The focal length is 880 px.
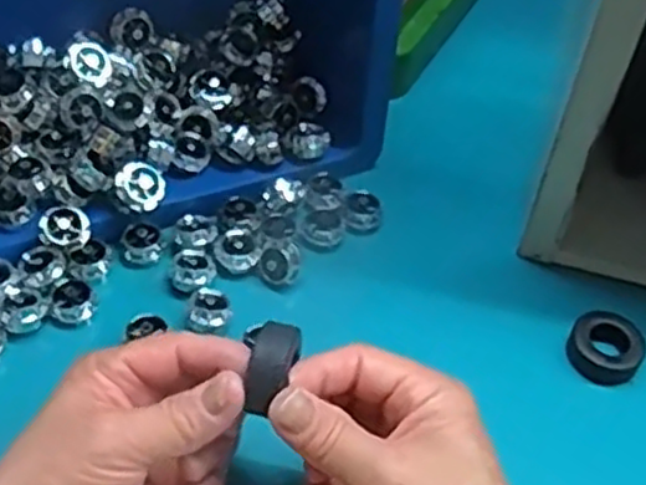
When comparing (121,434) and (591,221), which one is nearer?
(121,434)

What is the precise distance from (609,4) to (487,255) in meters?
0.18

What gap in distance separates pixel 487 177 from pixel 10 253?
29.8cm

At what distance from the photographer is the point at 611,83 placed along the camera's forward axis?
428mm

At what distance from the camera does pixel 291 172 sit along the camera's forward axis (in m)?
0.53

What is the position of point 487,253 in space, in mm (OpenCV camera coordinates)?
(98, 6, 527)

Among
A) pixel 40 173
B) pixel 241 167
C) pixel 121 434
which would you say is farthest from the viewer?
pixel 241 167

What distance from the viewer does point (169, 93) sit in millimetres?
516

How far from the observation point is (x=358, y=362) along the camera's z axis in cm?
35.6

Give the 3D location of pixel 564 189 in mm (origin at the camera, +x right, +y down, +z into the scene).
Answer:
(131, -29, 480)

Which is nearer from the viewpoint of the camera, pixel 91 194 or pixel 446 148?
pixel 91 194

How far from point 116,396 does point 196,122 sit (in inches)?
8.77

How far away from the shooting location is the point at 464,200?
55.5 centimetres

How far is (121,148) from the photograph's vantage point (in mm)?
488

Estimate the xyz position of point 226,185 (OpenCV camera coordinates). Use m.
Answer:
(-0.056, -0.033, 0.512)

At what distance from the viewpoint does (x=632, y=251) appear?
1.718 feet

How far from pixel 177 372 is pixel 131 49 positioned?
248 mm

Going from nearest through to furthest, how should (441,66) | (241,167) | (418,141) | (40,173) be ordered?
(40,173) → (241,167) → (418,141) → (441,66)

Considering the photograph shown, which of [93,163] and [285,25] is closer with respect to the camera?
[93,163]

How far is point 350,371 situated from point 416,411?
0.102ft

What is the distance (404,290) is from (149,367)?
0.20 m

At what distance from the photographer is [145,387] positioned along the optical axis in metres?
0.35

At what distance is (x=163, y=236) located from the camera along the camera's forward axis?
19.35 inches
